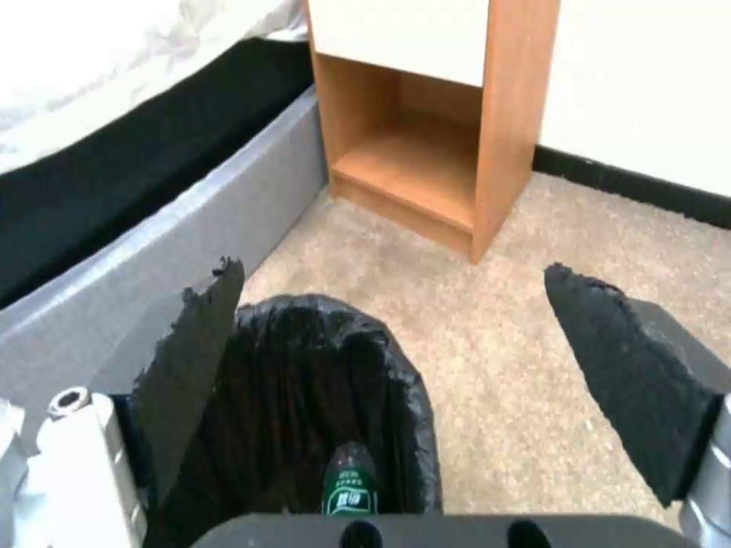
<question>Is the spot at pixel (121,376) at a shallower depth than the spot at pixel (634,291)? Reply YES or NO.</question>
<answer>YES</answer>
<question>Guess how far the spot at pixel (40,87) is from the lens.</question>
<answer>0.469m</answer>
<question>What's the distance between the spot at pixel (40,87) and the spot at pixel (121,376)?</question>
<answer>0.568m</answer>
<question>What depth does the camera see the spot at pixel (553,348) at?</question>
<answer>0.622m</answer>
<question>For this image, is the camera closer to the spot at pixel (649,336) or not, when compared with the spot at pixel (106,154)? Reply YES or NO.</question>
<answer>YES</answer>
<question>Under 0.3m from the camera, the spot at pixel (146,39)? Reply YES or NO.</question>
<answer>NO</answer>
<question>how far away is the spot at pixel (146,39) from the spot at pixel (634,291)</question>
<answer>0.867m</answer>
